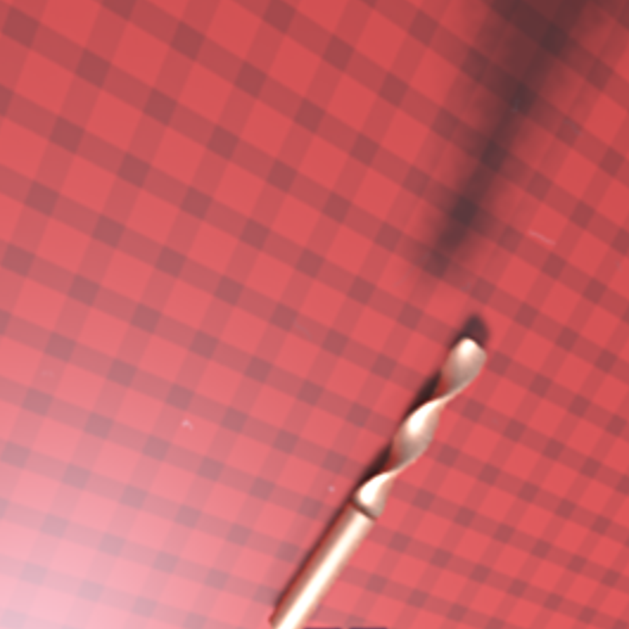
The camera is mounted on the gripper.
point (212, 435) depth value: 15.9 cm.
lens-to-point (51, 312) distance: 15.0 cm.
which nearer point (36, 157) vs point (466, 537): Point (36, 157).
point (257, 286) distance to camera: 15.6 cm.
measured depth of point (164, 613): 16.3 cm.
